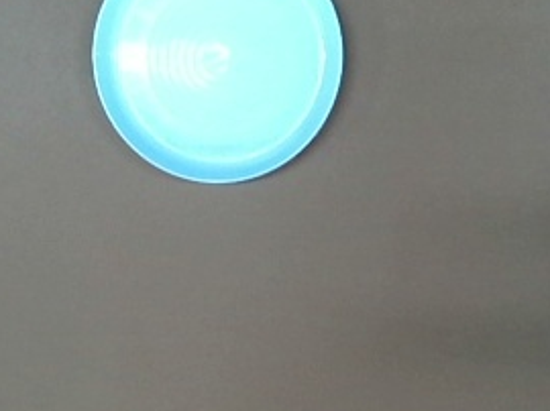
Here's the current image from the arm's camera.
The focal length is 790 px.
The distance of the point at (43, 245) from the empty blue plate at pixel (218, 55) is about 8.0 inches.
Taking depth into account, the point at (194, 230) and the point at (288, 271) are 3.1 inches apart.
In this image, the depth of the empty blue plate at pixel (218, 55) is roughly 23.5 inches.
